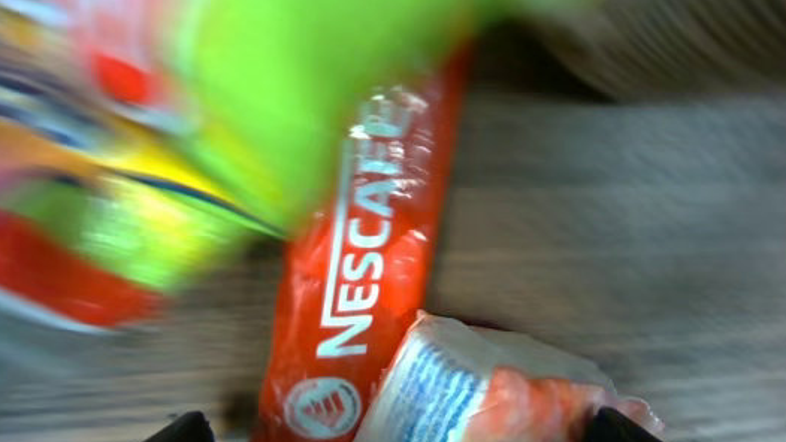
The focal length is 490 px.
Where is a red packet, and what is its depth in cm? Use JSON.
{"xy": [360, 257], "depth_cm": 9.3}
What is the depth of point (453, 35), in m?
0.089
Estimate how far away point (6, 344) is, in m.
0.098
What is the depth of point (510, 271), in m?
0.107
